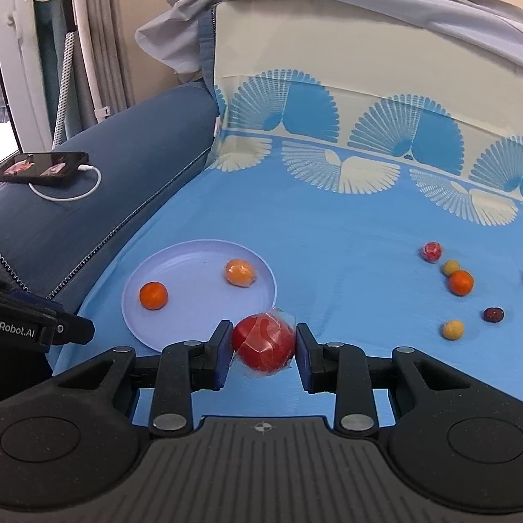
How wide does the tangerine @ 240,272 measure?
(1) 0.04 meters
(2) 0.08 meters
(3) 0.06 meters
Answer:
(1) 0.04 meters
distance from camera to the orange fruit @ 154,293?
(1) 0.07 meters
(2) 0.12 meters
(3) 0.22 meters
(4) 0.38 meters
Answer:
(4) 0.38 meters
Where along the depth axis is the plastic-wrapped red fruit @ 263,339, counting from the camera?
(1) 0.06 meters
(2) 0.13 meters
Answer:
(2) 0.13 meters
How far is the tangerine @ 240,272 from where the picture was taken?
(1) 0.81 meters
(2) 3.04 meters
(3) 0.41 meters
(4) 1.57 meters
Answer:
(3) 0.41 meters
